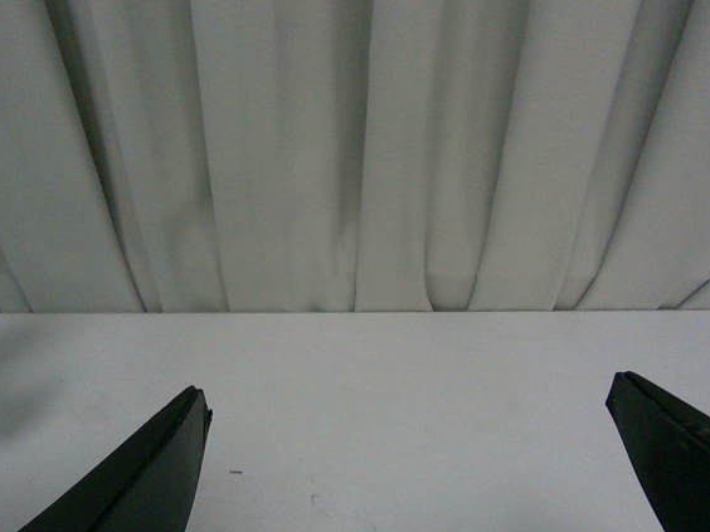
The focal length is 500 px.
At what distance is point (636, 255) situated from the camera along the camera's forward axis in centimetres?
51.3

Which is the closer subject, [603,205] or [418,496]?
[418,496]

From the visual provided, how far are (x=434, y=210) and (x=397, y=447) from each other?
0.724 feet

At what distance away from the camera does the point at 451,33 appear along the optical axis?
0.396 m

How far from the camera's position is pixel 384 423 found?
0.432 m

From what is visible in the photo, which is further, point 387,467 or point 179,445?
point 387,467

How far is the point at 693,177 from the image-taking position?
0.451m

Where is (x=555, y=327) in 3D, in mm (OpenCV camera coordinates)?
(219, 68, 547)

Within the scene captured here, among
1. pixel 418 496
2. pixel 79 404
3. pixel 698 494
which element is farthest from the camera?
pixel 79 404

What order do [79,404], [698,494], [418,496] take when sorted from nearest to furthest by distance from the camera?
[698,494] < [418,496] < [79,404]

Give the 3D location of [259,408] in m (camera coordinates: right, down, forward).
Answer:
(-0.086, 0.129, 0.450)

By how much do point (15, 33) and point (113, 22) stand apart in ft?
0.270

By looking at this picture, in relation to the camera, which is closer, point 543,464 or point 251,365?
point 543,464

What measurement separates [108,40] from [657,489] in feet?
1.442

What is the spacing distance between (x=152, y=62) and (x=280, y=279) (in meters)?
0.239

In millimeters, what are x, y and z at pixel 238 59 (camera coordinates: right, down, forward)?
(-91, -162, 393)

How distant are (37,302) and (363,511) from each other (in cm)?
45.0

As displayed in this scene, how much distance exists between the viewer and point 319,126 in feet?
1.428

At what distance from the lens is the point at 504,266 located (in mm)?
518

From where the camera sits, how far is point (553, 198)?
0.462 metres

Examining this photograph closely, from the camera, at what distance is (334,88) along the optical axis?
42.0 centimetres

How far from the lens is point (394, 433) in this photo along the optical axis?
1.385ft

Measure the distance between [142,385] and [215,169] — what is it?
0.720 feet
